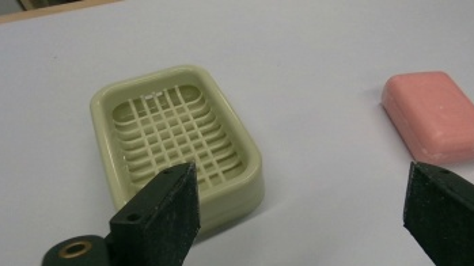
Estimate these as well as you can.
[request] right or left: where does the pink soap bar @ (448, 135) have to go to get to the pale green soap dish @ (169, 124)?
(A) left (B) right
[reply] (A)
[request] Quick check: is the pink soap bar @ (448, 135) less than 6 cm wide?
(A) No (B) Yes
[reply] (A)
